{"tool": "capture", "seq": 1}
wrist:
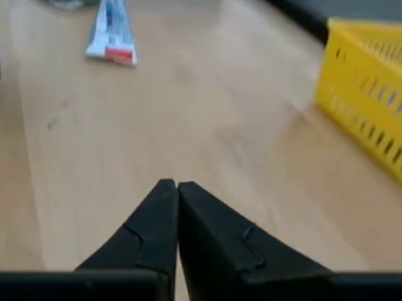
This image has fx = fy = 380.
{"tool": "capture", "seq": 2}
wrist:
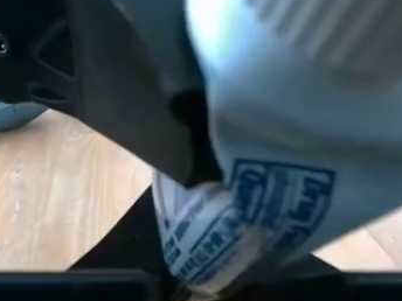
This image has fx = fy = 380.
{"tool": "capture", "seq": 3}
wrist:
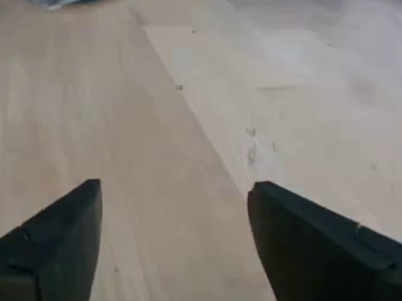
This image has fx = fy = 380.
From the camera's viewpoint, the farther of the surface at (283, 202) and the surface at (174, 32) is the surface at (174, 32).
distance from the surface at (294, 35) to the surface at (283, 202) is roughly 23.9 centimetres
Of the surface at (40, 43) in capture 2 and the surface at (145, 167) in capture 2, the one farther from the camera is the surface at (145, 167) in capture 2.
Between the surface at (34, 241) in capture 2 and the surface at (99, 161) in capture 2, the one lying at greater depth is the surface at (99, 161) in capture 2.
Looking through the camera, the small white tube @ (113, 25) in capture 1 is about 28.5 centimetres away.
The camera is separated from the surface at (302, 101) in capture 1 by 30.1 centimetres.
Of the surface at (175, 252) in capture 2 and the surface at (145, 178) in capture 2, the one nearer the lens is the surface at (175, 252) in capture 2.
